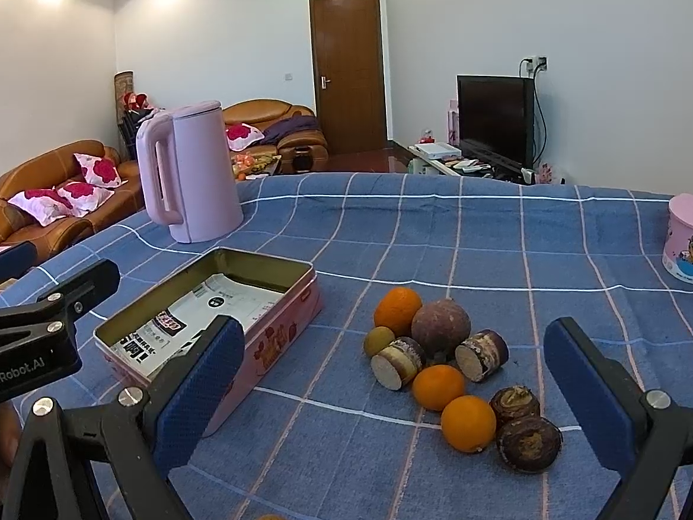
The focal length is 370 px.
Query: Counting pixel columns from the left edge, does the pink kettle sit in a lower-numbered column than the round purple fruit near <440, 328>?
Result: yes
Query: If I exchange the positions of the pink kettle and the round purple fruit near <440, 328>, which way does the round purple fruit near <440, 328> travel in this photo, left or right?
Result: left
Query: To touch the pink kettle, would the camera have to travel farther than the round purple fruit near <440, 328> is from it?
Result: yes
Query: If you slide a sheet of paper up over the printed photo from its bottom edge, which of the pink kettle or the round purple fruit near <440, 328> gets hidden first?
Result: the round purple fruit
